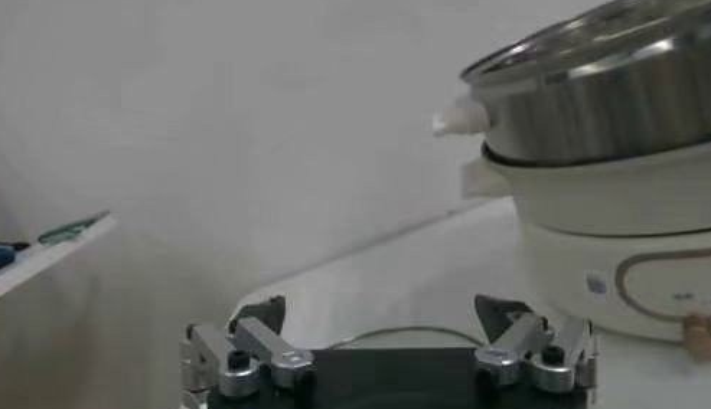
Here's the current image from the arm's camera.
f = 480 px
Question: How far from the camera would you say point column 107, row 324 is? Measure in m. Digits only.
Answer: 0.856

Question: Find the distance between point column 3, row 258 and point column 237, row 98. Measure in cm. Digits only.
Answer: 36.5

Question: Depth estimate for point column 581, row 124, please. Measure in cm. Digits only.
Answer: 29.6

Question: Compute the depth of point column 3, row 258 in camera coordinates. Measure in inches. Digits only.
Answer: 21.6

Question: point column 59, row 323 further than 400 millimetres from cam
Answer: Yes.

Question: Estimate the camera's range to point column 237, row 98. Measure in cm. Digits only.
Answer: 72.0

